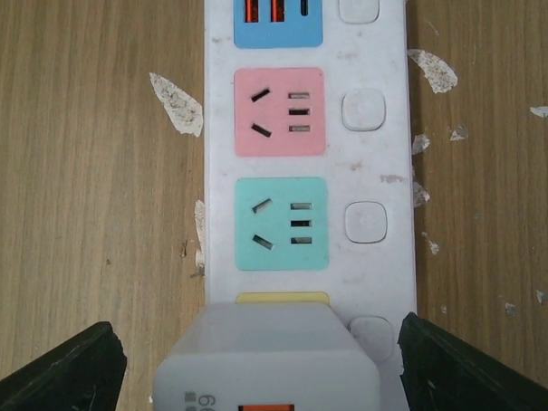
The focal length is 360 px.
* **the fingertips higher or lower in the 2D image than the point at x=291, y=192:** Lower
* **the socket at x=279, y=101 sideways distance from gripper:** Right 0.7 cm
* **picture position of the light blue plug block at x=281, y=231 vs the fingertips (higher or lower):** Higher
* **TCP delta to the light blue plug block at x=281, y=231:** Right 0.7 cm / up 1.0 cm / forward 4.3 cm
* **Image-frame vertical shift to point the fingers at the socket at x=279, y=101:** Up
